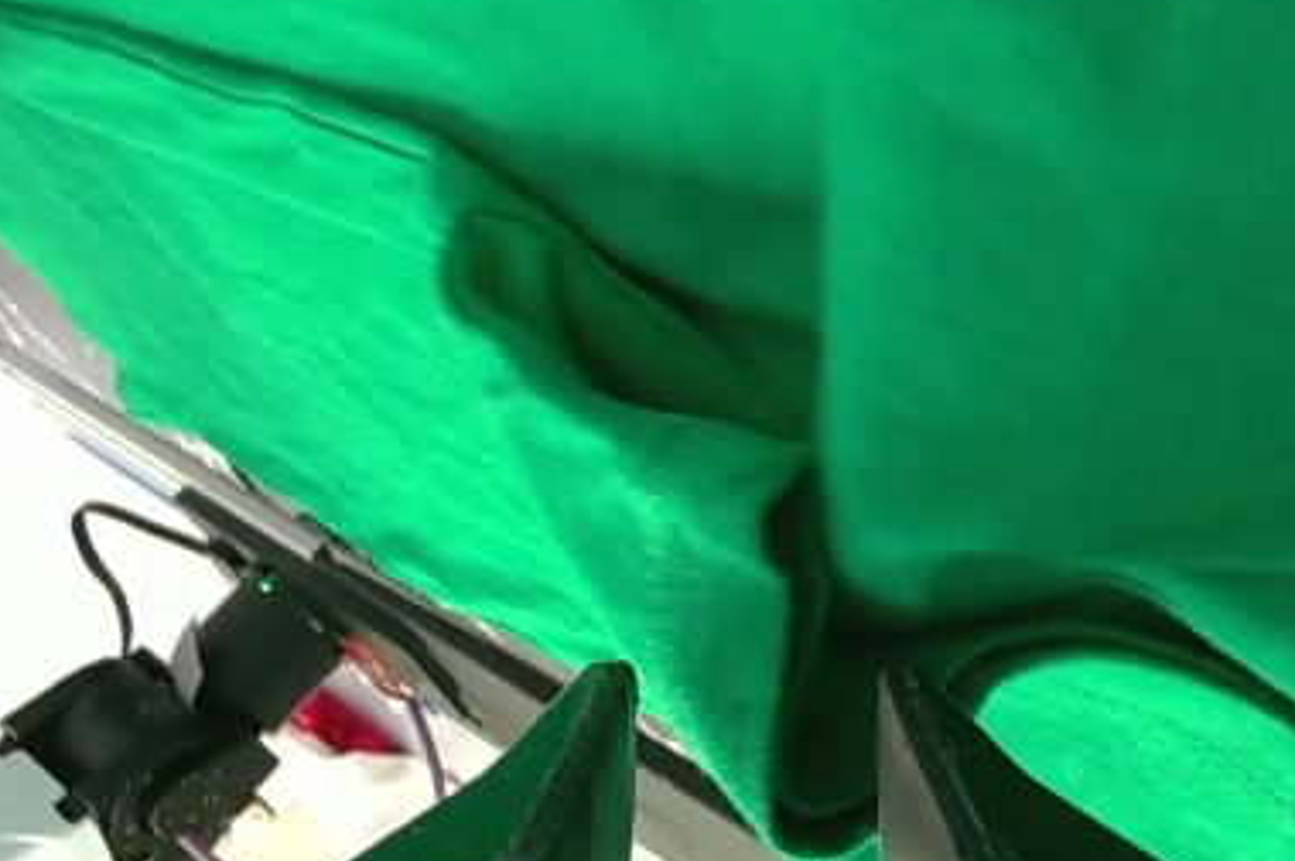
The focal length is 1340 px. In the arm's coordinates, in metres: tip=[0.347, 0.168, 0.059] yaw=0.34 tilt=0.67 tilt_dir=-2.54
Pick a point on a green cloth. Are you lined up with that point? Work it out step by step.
Green cloth: at (1146, 203)
Where the gripper would land if lowered vertically: (765, 669)
Gap right in the picture ≈ 0.017 m
Gap up in the picture ≈ 0.063 m
Picture right, in the arm's axes = (cos(yaw), sin(yaw)) = (cos(0.34), sin(0.34)) = (0.943, 0.333)
Picture up, in the arm's axes = (-sin(yaw), cos(yaw)) = (-0.333, 0.943)
Move = gap right × picture right + gap up × picture up = 0.017 × (0.943, 0.333) + 0.063 × (-0.333, 0.943) = (-0.005, 0.065) m
Goal = tip + move = (0.347, 0.168) + (-0.005, 0.065) = (0.342, 0.233) m
Length of the move = √((-0.005)² + 0.065²) = 0.065 m
Lined up (within 0.02 m)? 0.065 ≥ 0.02, so no
